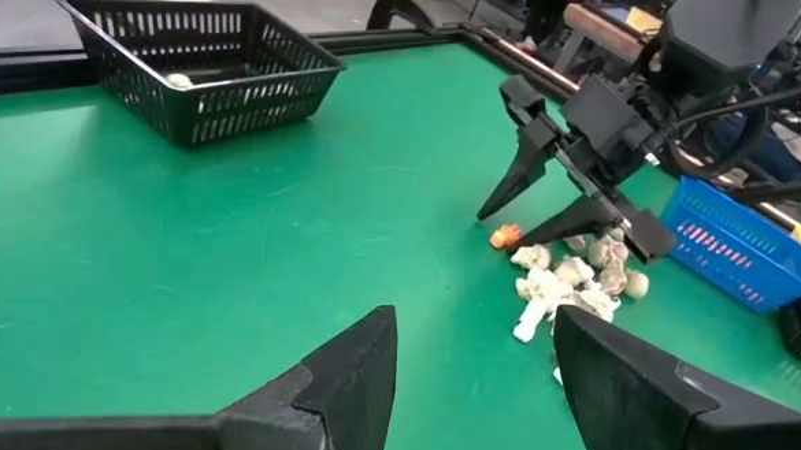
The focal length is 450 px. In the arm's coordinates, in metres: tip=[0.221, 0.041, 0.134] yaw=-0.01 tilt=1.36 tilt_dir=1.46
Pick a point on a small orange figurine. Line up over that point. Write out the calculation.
Small orange figurine: pixel (505, 237)
Going straight down, the gripper lands: below the picture
Error right in the picture ≈ 0.088 m
Error up in the picture ≈ 0.213 m
Picture right, in the arm's axes = (cos(yaw), sin(yaw)) = (cos(-0.01), sin(-0.01)) = (1.000, -0.010)
Picture up, in the arm's axes = (-sin(yaw), cos(yaw)) = (0.010, 1.000)
Move = error right × picture right + error up × picture up = 0.088 × (1.000, -0.010) + 0.213 × (0.010, 1.000) = (0.090, 0.212) m
Target = tip + move = (0.221, 0.041) + (0.090, 0.212) = (0.311, 0.253) m
Distance to move = √(0.090² + 0.212²) = 0.230 m
Lined up before moving (within 0.02 m)? 0.230 ≥ 0.02, so no
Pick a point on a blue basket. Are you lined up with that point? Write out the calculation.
Blue basket: pixel (742, 253)
Going straight down, the gripper lands: below the picture
Error right in the picture ≈ 0.333 m
Error up in the picture ≈ 0.269 m
Picture right, in the arm's axes = (cos(yaw), sin(yaw)) = (cos(-0.01), sin(-0.01)) = (1.000, -0.010)
Picture up, in the arm's axes = (-sin(yaw), cos(yaw)) = (0.010, 1.000)
Move = error right × picture right + error up × picture up = 0.333 × (1.000, -0.010) + 0.269 × (0.010, 1.000) = (0.336, 0.266) m
Target = tip + move = (0.221, 0.041) + (0.336, 0.266) = (0.557, 0.307) m
Distance to move = √(0.336² + 0.266²) = 0.429 m
Lined up (within 0.02 m)? 0.429 ≥ 0.02, so no
